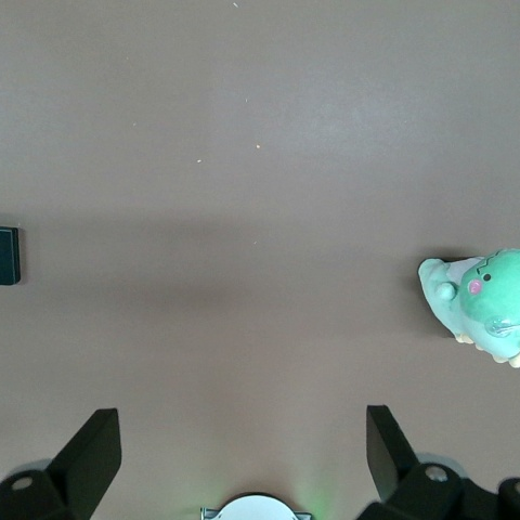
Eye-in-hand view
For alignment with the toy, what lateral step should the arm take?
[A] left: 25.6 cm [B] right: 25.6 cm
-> B
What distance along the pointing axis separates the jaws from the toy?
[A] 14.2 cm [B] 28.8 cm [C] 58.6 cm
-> B
